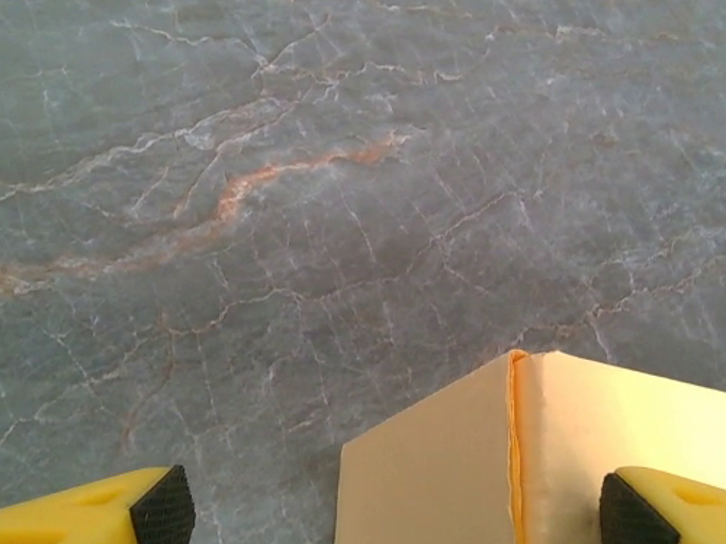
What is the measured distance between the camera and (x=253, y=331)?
191 mm

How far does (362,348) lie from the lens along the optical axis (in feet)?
0.662

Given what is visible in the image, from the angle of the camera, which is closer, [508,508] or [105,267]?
[508,508]

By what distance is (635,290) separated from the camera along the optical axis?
10.14 inches

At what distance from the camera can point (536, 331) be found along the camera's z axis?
0.230 meters

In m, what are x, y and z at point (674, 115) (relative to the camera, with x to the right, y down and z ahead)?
(0.179, -0.090, 0.321)

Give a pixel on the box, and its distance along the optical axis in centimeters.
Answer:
(436, 495), 12.1 centimeters

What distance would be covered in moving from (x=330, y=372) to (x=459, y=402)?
81 millimetres

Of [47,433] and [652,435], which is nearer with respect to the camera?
[652,435]

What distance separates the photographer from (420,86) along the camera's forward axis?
0.260 m

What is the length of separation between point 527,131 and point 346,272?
0.126 m

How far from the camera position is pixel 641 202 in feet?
0.928

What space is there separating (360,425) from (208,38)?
0.162 meters

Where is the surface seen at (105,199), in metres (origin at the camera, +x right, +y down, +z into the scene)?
(-0.085, -0.024, 0.192)

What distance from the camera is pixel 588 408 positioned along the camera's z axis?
0.336 ft

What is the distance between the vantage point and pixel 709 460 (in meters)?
0.105

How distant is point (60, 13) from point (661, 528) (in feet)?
0.792

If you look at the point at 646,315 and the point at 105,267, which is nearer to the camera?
the point at 105,267
